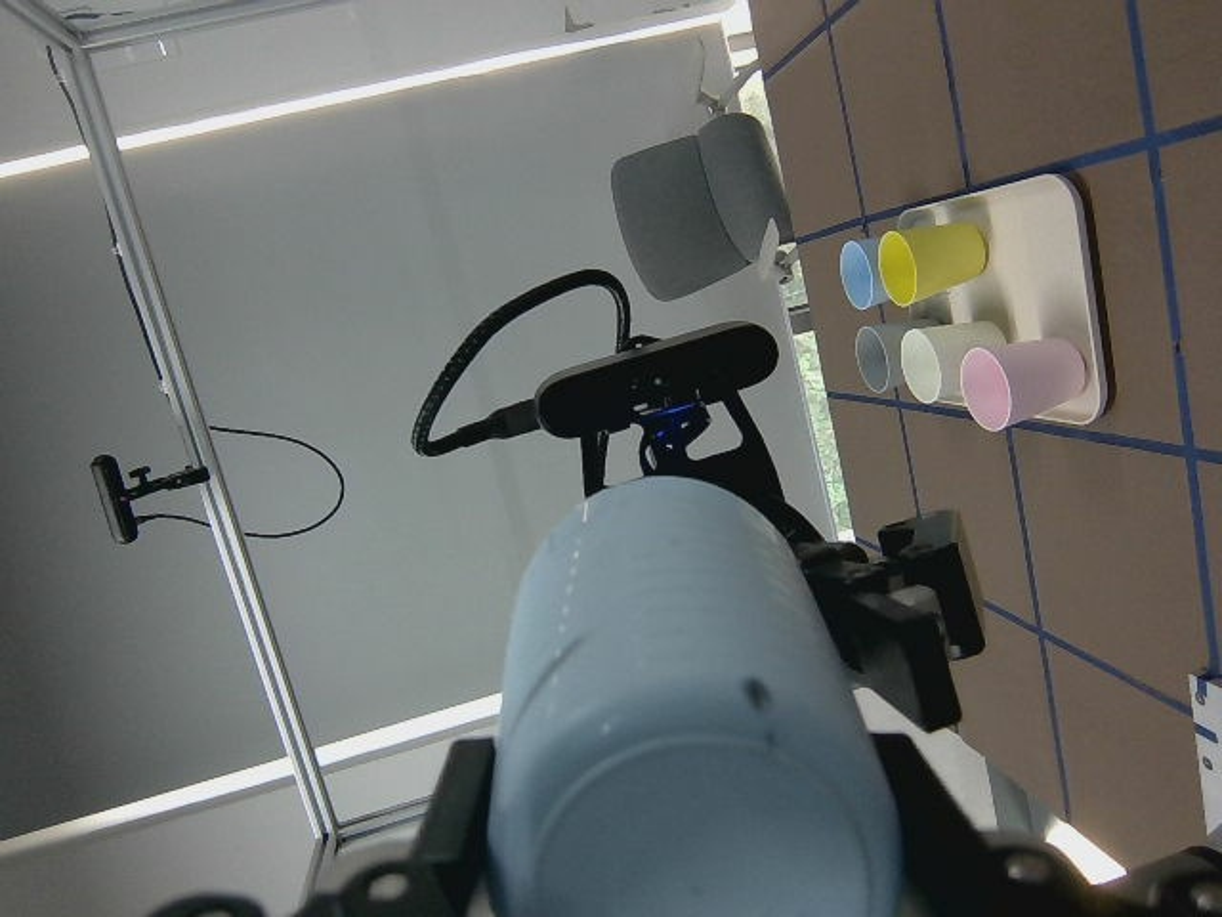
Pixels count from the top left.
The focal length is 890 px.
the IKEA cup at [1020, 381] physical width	69 mm
